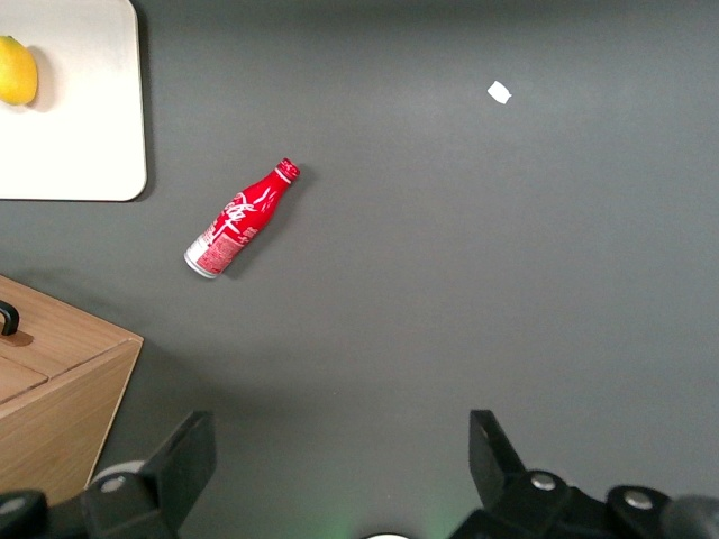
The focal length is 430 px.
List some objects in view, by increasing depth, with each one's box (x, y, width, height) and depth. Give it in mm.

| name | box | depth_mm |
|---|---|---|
| wooden box | [0, 276, 143, 228] | 501 |
| red coca-cola bottle | [184, 158, 116, 120] | 547 |
| white paper scrap | [488, 81, 23, 23] | 565 |
| white tray | [0, 0, 146, 201] | 581 |

